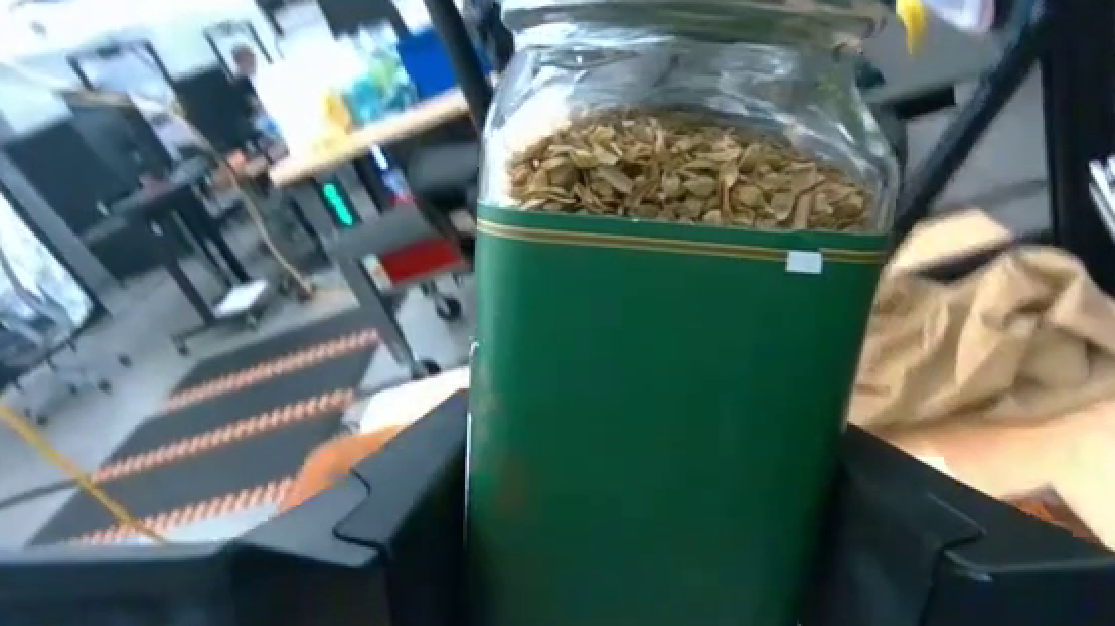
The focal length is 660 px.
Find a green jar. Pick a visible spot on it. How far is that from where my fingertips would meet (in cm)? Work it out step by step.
Where the fingertips would meet: pixel (623, 424), depth ~ 11.0 cm
Green jar: pixel (669, 325), depth ~ 6.3 cm
Ahead = object depth - fingertip depth = 6.3 - 11.0 = -4.7 cm
Right of the fingertips ~ 0.0 cm
Down from the fingertips ~ -1.8 cm
Total distance = sqrt(ahead**2 + right**2 + down**2) = sqrt((-4.7)**2 + 0.0**2 + (-1.8)**2) = 5.0 cm
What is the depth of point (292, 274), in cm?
439.3
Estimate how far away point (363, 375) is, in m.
2.963
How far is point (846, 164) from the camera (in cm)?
6.1
